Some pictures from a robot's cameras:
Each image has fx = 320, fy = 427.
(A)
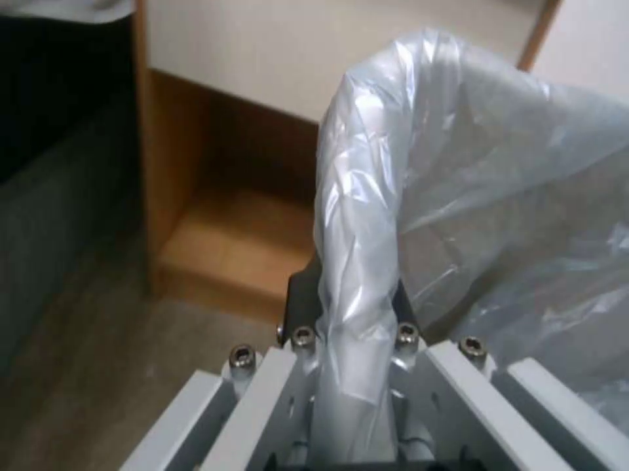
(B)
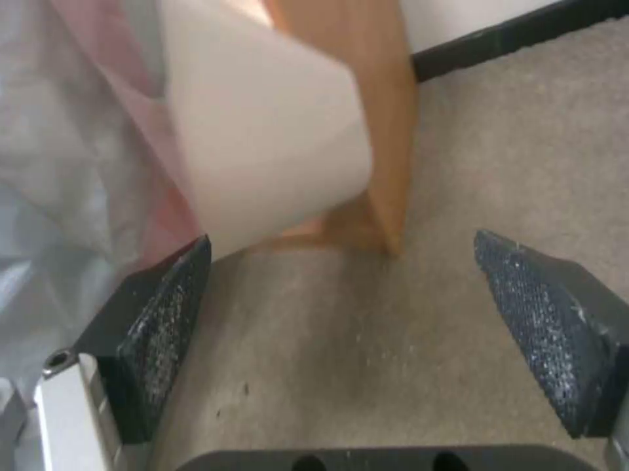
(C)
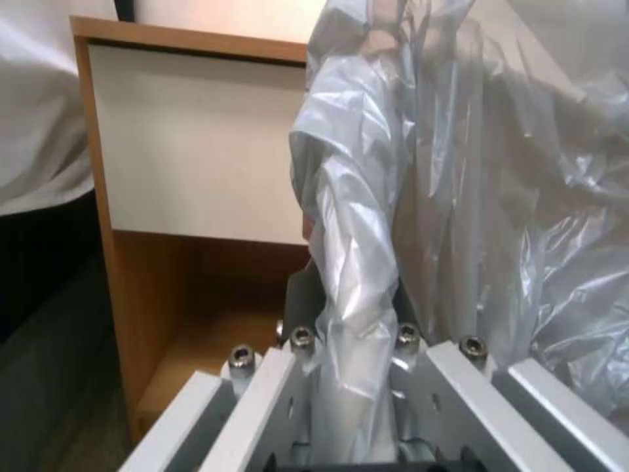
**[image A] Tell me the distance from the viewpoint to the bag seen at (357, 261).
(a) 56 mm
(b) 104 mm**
b

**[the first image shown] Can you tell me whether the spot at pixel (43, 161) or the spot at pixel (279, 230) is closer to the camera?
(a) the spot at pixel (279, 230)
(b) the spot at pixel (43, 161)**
b

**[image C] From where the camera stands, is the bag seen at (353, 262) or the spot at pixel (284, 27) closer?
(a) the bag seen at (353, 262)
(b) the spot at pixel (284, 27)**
a

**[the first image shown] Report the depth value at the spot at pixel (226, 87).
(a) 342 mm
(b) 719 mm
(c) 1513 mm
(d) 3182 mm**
a

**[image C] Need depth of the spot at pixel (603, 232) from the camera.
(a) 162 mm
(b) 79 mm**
a

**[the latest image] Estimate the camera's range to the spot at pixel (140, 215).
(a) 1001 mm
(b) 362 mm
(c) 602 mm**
b

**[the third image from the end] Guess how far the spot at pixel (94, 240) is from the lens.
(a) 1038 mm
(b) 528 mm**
b

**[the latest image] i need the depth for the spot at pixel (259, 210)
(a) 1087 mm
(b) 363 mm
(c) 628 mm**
b

